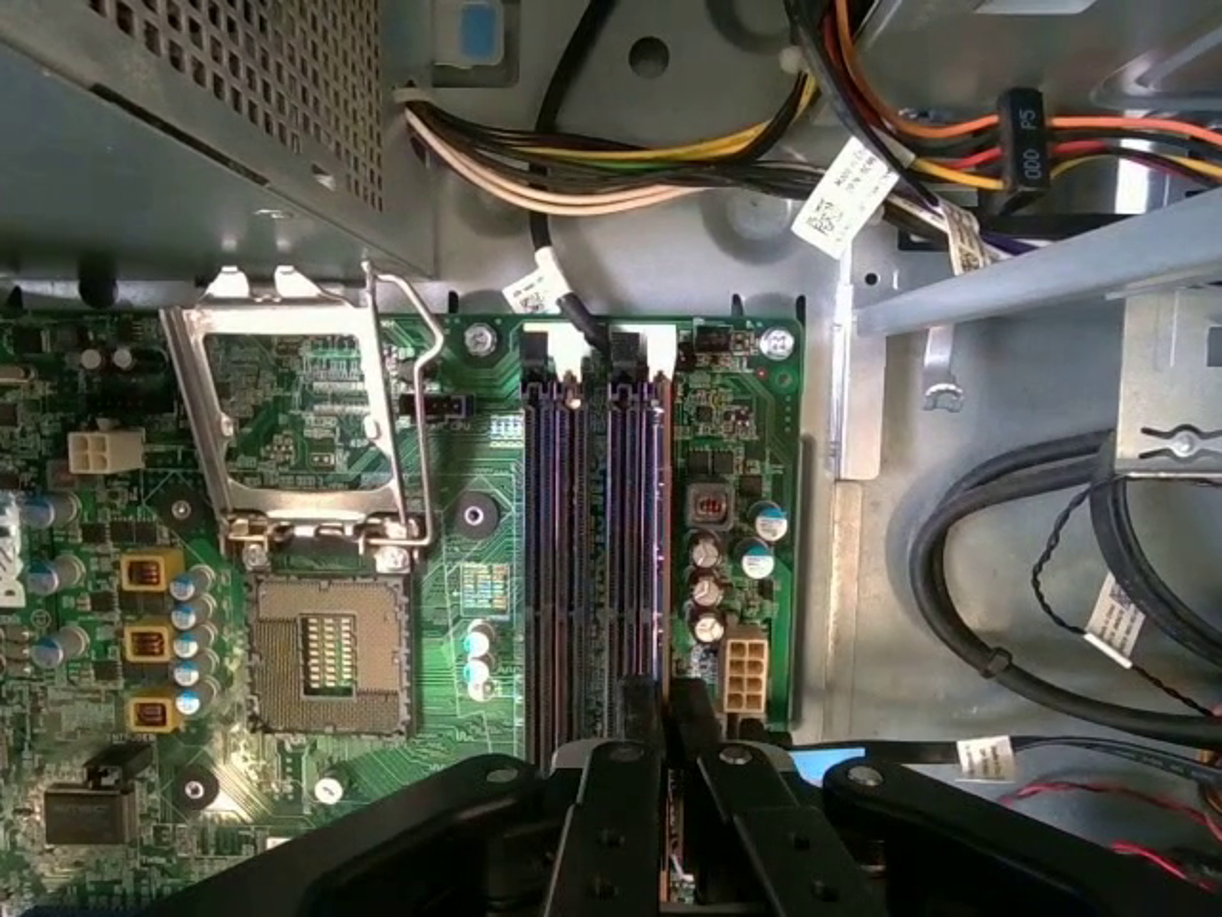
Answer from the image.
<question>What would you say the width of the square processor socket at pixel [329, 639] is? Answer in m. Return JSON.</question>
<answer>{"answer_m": 0.041}</answer>
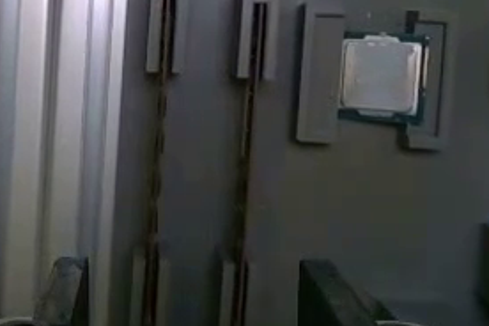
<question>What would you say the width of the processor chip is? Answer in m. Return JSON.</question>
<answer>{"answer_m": 0.034}</answer>
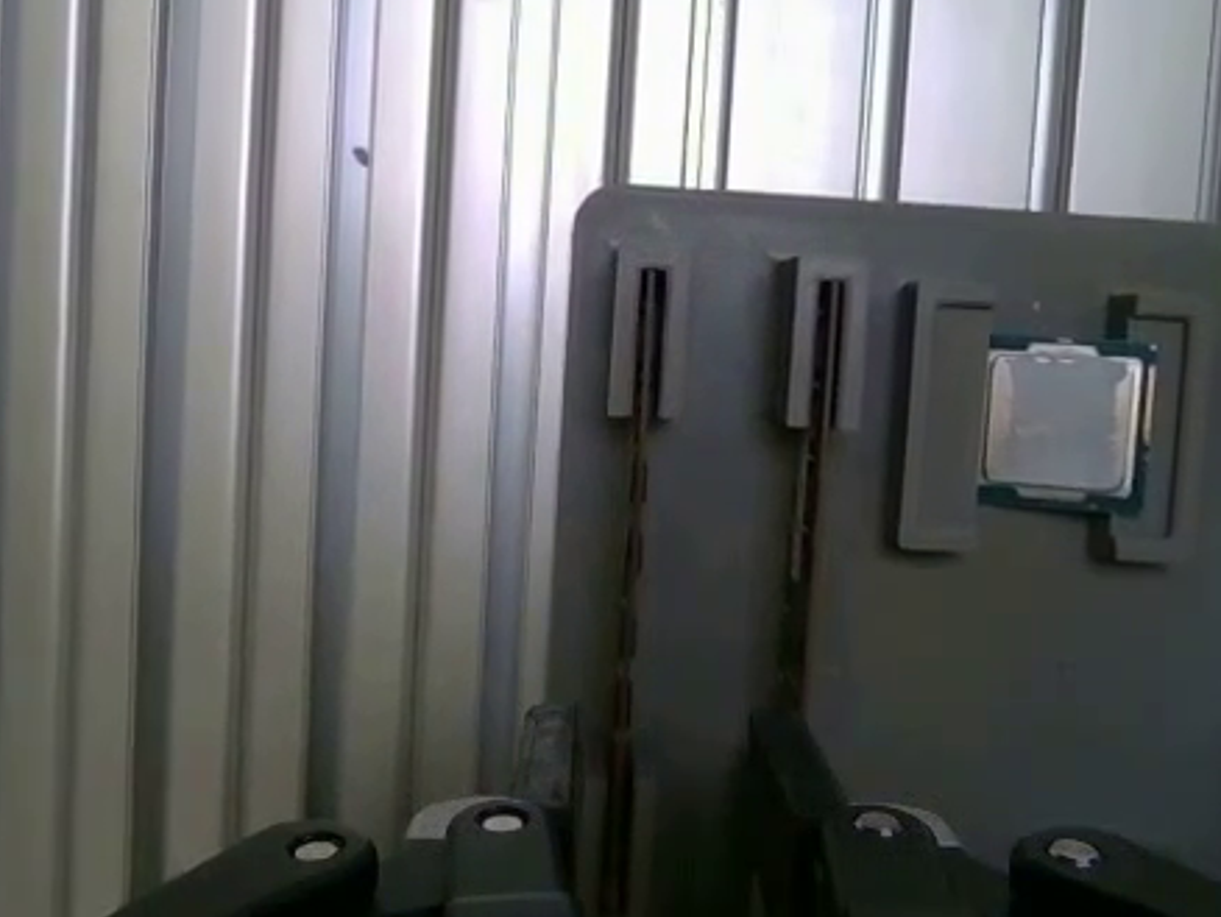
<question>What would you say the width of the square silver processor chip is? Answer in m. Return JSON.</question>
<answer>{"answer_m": 0.033}</answer>
